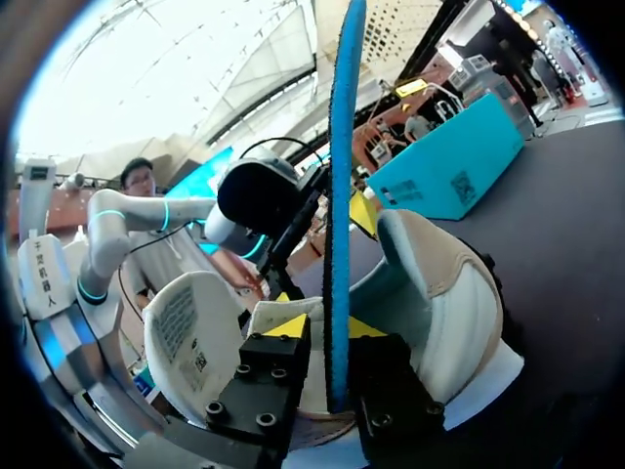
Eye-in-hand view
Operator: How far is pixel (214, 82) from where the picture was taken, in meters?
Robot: 3.40
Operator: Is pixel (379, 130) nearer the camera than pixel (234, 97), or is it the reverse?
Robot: pixel (234, 97)
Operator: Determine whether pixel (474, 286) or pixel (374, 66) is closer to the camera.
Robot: pixel (474, 286)
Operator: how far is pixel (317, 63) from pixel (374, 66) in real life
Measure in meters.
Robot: 1.82
